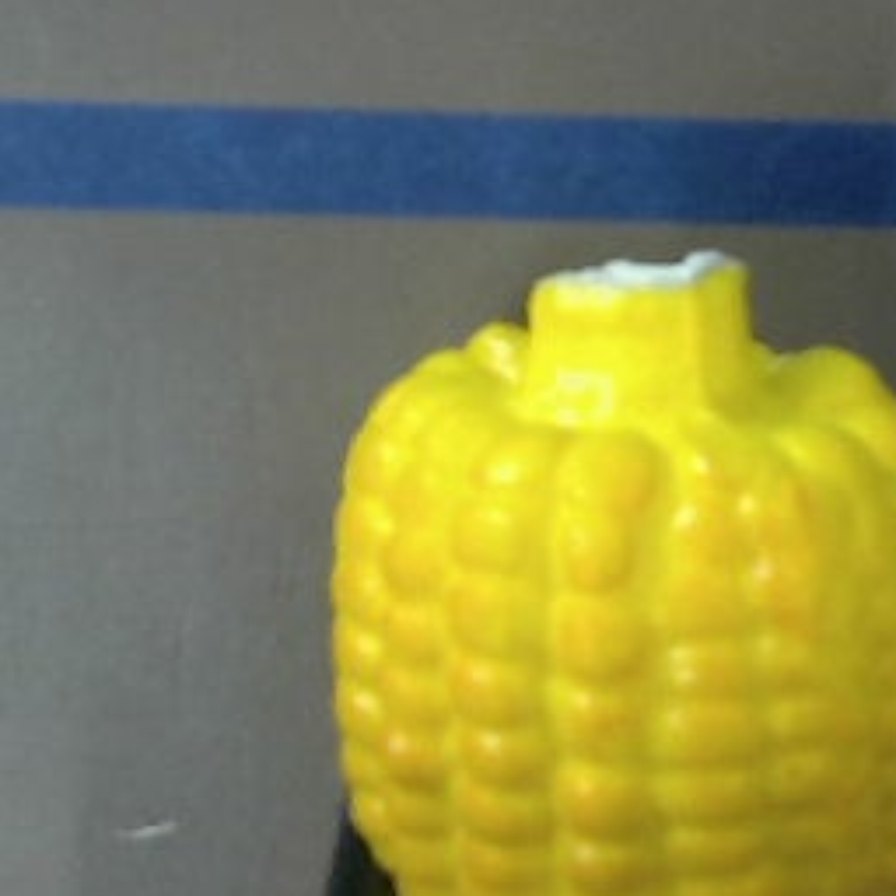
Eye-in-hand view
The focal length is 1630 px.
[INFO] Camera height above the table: 15.3 cm
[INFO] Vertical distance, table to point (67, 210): 0.0 cm
